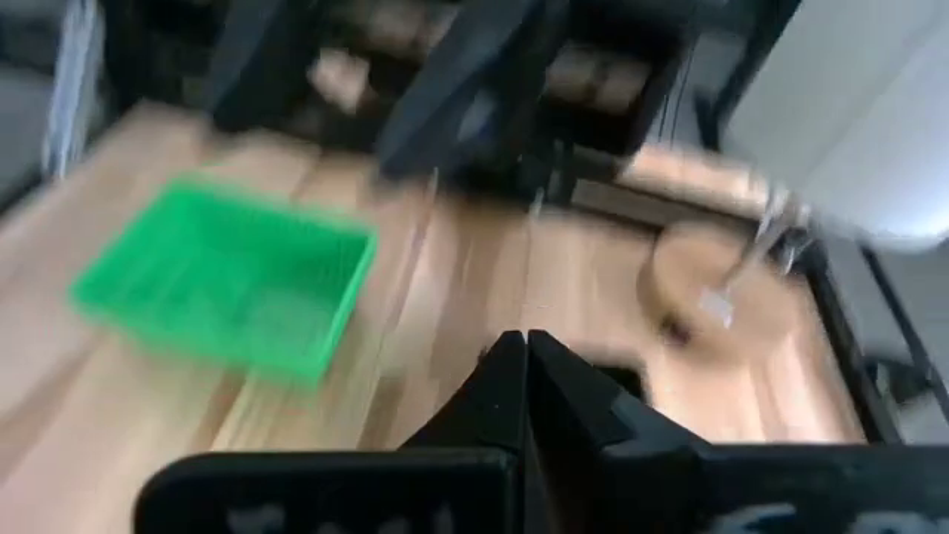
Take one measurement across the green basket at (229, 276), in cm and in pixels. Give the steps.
Real size ≈ 15.8 cm
Opposite edges: (107, 248), (352, 308)
Apparent size = √((352 - 107)² + (308 - 248)²) = 252 px
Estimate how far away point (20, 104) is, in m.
0.460
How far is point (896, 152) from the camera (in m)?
0.257
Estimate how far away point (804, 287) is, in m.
0.507
